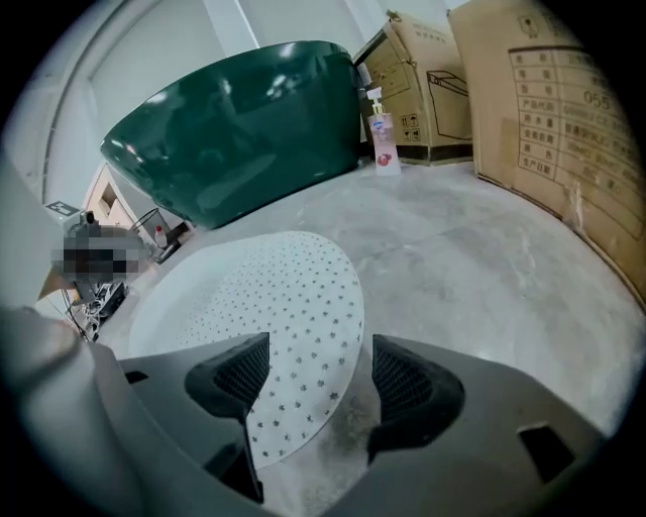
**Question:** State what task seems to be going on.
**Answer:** The open gripper seems to be reaching toward the flat white piece with dark marks, though the exact task isn't clear.

**Question:** Need the closer of the surface at (x=434, y=293) and the pink bottle at (x=385, y=136) to the camera.
**Answer:** The surface at (x=434, y=293).

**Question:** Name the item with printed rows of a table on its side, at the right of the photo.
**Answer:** It is a cardboard box.

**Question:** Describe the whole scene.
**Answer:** An open gripper with black fingertips is over a grey marbled surface, near a flat white rounded piece covered in small dark marks. Behind it are a large glossy dark green basin, a pink pump bottle and cardboard boxes. Some clutter, including cables, is visible in the background on the left.

**Question:** What's the distance to the surface at (x=393, y=327) from the camera position?
**Answer:** 115 millimeters.

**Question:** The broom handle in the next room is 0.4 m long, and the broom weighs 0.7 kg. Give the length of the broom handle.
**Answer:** The broom handle is 0.4 m long.

